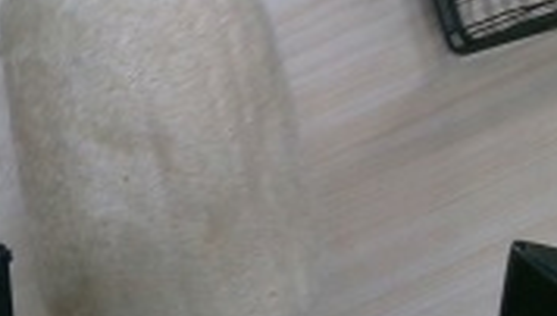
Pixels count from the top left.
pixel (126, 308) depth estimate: 12.2 centimeters
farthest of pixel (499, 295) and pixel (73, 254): Pixel (499, 295)
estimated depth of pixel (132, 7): 12.7 centimeters
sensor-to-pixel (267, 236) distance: 13.0 centimeters
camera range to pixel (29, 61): 12.7 centimeters
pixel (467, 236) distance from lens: 21.4 centimeters
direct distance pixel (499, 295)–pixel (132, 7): 14.9 centimeters
